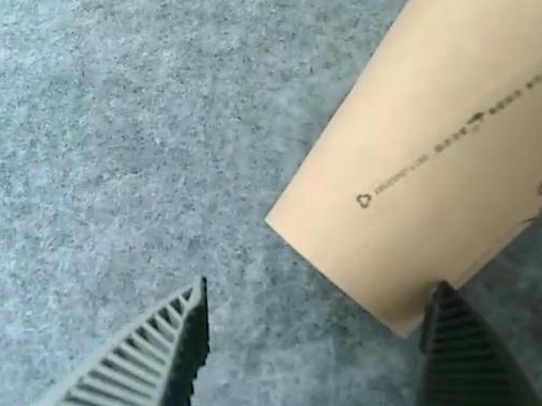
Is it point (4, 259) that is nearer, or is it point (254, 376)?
point (254, 376)

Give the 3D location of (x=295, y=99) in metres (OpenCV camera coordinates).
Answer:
(0.009, -0.040, 0.187)

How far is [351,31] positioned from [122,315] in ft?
0.458

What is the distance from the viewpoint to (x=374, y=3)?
0.628ft

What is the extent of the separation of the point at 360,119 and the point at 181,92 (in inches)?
3.77

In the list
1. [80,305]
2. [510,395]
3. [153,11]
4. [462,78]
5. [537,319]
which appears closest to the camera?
[510,395]

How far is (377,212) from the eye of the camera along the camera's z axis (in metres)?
0.124

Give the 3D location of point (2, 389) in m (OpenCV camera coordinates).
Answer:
(-0.102, 0.071, 0.179)

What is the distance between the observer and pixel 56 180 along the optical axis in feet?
0.657

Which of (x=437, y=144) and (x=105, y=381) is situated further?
(x=437, y=144)

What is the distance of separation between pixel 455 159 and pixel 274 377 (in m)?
0.092

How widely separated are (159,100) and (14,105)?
0.070m

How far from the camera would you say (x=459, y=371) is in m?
0.092

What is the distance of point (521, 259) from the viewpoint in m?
0.156

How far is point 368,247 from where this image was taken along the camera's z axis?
12.5 centimetres

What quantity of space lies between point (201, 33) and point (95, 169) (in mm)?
72

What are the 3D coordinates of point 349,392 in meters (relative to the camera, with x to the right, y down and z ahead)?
(0.025, 0.061, 0.155)

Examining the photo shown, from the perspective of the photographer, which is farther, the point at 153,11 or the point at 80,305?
the point at 153,11

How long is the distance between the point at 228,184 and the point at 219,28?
0.070m

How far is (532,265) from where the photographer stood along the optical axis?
0.155m

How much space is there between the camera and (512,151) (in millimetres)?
115

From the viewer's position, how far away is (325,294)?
0.165m

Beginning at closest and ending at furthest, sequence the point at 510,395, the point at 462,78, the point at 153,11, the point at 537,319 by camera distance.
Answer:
the point at 510,395, the point at 462,78, the point at 537,319, the point at 153,11
